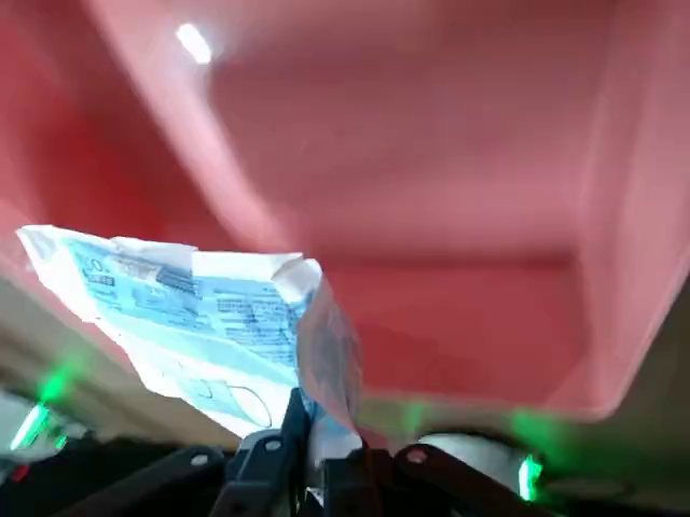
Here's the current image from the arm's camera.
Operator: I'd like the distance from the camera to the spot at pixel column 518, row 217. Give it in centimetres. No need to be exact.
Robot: Roughly 24 cm
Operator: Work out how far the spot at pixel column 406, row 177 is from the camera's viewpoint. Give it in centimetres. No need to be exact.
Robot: Roughly 24 cm
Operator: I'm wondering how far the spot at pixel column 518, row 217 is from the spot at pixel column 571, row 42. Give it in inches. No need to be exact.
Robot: Roughly 4 in
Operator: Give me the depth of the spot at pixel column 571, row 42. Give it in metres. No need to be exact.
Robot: Roughly 0.17 m
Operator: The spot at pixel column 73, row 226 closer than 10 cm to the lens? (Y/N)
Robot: N
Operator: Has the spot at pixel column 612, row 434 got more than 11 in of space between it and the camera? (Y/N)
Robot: Y
